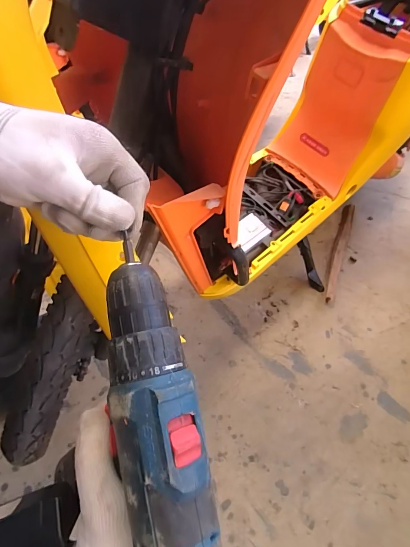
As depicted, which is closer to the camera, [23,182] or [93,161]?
[23,182]

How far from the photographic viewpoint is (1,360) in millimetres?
632

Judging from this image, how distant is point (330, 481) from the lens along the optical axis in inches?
24.35

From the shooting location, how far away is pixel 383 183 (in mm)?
1300

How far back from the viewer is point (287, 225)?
0.778 meters

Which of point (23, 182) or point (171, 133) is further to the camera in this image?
point (171, 133)

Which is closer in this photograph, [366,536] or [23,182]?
[23,182]

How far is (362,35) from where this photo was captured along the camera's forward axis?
0.637 meters

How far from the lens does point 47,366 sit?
16.52 inches

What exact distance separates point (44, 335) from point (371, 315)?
0.807 metres

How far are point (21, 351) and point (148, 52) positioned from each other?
571 millimetres

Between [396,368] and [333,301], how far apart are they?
22.1cm

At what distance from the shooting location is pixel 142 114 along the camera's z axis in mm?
374

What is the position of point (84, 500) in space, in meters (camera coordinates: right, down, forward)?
(-0.072, 0.136, 0.196)

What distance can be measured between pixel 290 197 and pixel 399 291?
445 millimetres

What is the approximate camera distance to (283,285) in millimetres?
961

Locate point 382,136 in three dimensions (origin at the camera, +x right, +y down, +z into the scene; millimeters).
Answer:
(407, -314, 742)

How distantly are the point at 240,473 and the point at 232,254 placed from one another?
1.487 feet

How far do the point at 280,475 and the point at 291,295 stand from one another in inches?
18.04

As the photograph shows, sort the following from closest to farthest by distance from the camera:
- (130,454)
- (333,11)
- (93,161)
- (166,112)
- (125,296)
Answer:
(130,454)
(125,296)
(93,161)
(166,112)
(333,11)

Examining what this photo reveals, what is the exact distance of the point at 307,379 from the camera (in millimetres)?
760

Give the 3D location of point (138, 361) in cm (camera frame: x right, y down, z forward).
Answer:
(-3.7, 4.9, 18.3)

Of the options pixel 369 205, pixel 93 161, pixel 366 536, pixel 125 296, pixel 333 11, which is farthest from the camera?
pixel 369 205
